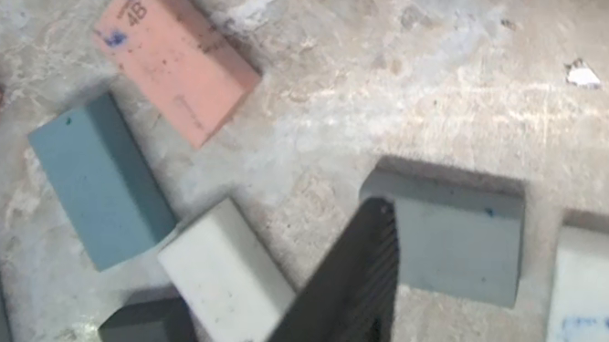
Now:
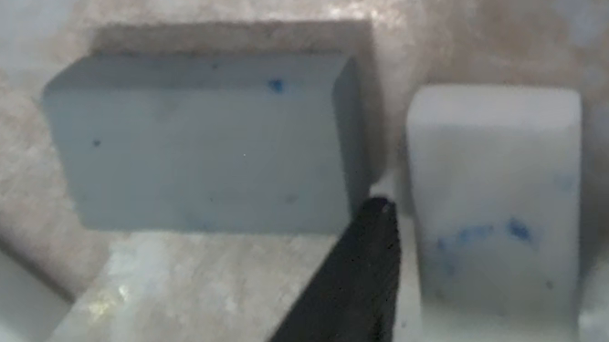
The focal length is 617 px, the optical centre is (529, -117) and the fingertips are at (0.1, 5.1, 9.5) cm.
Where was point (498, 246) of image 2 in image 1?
[597, 332]
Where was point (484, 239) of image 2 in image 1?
[590, 326]
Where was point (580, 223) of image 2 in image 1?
out of view
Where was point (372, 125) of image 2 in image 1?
[528, 243]
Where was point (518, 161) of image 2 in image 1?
out of view
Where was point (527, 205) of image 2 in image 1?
out of view
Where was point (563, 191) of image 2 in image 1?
out of view
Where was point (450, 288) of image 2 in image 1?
out of view
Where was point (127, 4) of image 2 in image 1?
[404, 145]
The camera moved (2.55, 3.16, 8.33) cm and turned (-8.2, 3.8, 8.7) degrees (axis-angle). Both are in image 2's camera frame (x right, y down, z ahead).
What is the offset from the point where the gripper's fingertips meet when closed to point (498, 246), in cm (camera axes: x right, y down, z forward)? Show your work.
In image 1: (597, 332)
Lens distortion: small
Corrected for the turn = (597, 332) rotated by (8.2, -3.8, -8.7) degrees = (607, 196)
Shift in x = 607 - 498 = 109 px
Pixels from centre = 607 - 529 = 78 px
Depth = (focal length * move right - pixels from centre * move ahead) / shift = (617 * 2.55 - 78 * 8.33) / 109 = (1573.35 - 649.74) / 109 = 923.61 / 109 = 8.5 cm
Right of the camera ≈ -0.4 cm
Down from the camera ≈ 4.6 cm
From the fingertips = (right, down, depth) - fingertips = (-0.4, 4.6, 8.5) - (0.1, 5.1, 9.5) = (-0.5, -0.5, -1.0) cm
Between the fingers? yes
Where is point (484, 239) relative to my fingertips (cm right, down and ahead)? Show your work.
In image 1: (590, 326)
Lens distortion: small
Corrected for the turn = (590, 326) rotated by (8.2, -3.8, -8.7) degrees = (600, 192)
Shift in x = 600 - 484 = 116 px
Pixels from centre = 600 - 529 = 71 px
Depth = (focal length * move right - pixels from centre * move ahead) / shift = (617 * 2.55 - 71 * 8.33) / 116 = (1573.35 - 591.43) / 116 = 981.92 / 116 = 8.5 cm
Right of the camera ≈ -0.6 cm
Down from the camera ≈ 4.6 cm
From the fingertips = (right, down, depth) - fingertips = (-0.6, 4.6, 8.5) - (0.1, 5.1, 9.5) = (-0.7, -0.5, -1.0) cm
Between the fingers? yes
